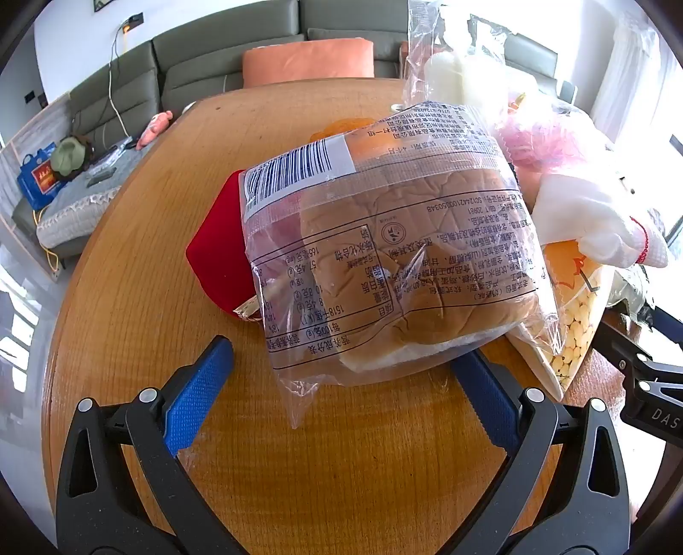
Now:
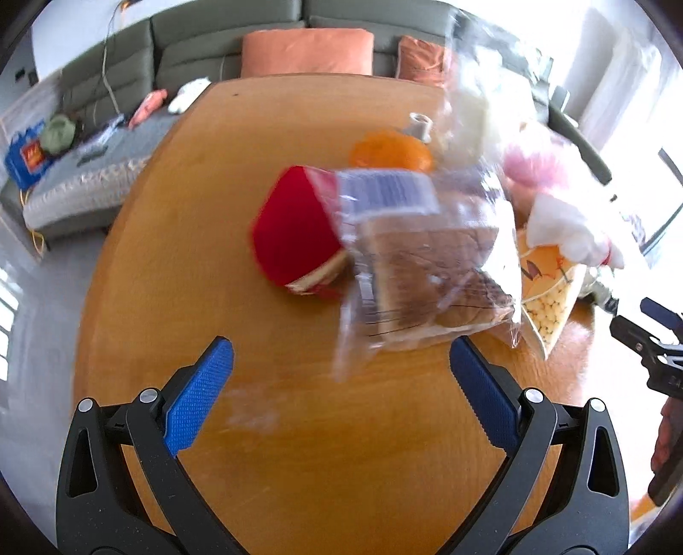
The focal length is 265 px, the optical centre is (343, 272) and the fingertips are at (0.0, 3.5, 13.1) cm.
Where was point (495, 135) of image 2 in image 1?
[477, 103]
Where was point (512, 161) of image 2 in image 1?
[507, 137]
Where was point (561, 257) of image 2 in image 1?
[580, 257]
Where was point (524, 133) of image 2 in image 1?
[521, 106]
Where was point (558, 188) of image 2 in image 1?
[570, 163]
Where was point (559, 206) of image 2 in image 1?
[573, 185]
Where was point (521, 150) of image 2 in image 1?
[517, 122]
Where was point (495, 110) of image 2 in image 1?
[472, 76]
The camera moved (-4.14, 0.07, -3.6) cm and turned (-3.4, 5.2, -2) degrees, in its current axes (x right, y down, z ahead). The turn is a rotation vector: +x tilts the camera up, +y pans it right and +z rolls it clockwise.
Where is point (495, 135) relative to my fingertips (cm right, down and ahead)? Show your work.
Match in image 1: (477, 103)
Lens distortion: large, but it mostly cancels out here
Corrected for the turn = (477, 103) rotated by (3.4, -5.2, 2) degrees = (459, 92)
Parallax in y = 92 - 135 = -43 px
Pixels from centre = 92 - 272 = -180 px
Depth = (focal length * move down - pixels from centre * move ahead) / parallax = (265 * 0.07 - (-180) * (-3.6)) / (-43) = (18.55 - 648) / (-43) = -629.45 / (-43) = 14.6 cm
Right of the camera: about 10.8 cm
Down from the camera: about -9.7 cm
From the fingertips = (right, down, depth) - fingertips = (10.8, -9.7, 14.6) - (0.0, 3.5, 13.1) = (10.8, -13.2, 1.5) cm
Would the fingertips close on that exact spot? no
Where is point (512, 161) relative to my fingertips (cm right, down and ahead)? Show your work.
Match in image 1: (507, 137)
Lens distortion: large, but it mostly cancels out here
Corrected for the turn = (507, 137) rotated by (3.4, -5.2, 2) degrees = (485, 130)
Parallax in y = 130 - 161 = -31 px
Pixels from centre = 130 - 272 = -142 px
Depth = (focal length * move down - pixels from centre * move ahead) / parallax = (265 * 0.07 - (-142) * (-3.6)) / (-31) = (18.55 - 511.2) / (-31) = -492.65 / (-31) = 15.9 cm
Right of the camera: about 12.9 cm
Down from the camera: about -8.5 cm
From the fingertips = (right, down, depth) - fingertips = (12.9, -8.5, 15.9) - (0.0, 3.5, 13.1) = (12.9, -12.0, 2.8) cm
Would the fingertips close on that exact spot? no
